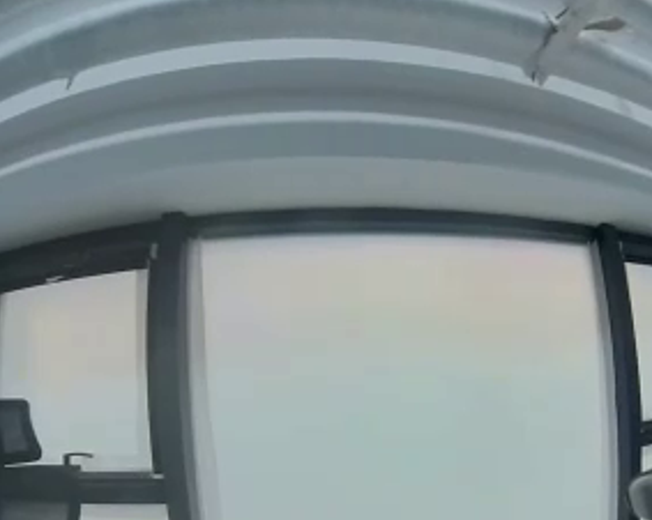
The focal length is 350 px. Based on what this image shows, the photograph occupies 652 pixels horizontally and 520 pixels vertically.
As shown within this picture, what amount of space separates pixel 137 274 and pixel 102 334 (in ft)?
0.806

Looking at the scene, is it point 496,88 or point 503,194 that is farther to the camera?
point 503,194

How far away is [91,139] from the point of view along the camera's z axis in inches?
41.85

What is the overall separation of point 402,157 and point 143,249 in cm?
90.1

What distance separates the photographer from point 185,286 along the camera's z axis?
1.179 m

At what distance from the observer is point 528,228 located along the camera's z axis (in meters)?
1.290

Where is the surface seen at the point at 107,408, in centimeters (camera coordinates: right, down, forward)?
(-78.1, 46.3, 104.9)

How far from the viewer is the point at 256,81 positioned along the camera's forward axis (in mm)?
1047

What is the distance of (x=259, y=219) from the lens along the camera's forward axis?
127.1 cm

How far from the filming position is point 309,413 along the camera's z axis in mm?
1052

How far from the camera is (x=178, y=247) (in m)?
1.195

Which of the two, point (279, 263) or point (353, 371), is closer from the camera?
point (353, 371)

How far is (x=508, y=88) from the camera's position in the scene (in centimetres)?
101.9

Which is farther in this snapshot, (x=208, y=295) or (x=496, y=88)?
(x=208, y=295)

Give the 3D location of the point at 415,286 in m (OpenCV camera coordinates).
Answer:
(0.317, 0.085, 1.221)

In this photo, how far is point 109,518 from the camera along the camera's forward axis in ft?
2.941

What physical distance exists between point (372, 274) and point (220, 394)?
2.179 ft

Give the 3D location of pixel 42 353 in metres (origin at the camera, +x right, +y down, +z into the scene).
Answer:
(-1.083, 0.272, 1.123)

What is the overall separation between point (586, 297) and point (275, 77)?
1.378m

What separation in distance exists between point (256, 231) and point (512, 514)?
1387 millimetres

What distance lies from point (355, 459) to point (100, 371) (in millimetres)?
952
